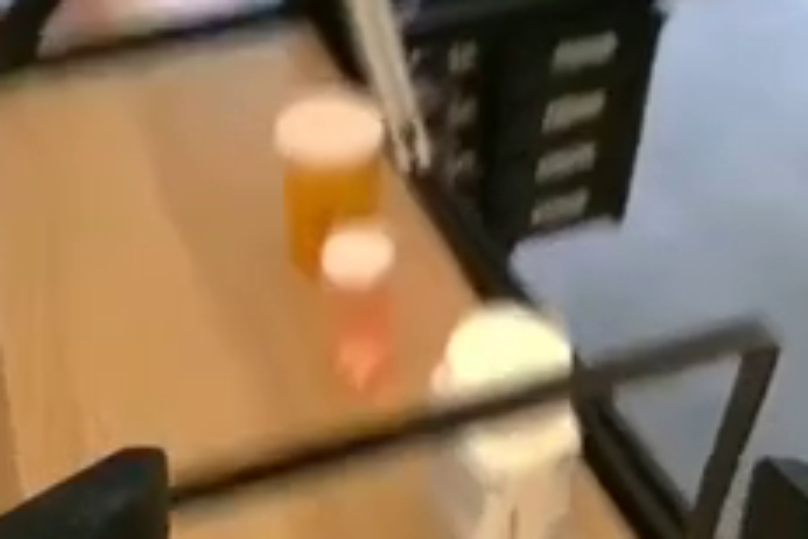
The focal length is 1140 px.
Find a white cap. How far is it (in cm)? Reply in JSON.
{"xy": [327, 124], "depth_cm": 47.3}
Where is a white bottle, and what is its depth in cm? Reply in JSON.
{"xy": [505, 463], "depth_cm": 35.1}
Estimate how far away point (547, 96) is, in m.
0.773
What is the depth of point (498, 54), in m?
0.743
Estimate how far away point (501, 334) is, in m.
0.353
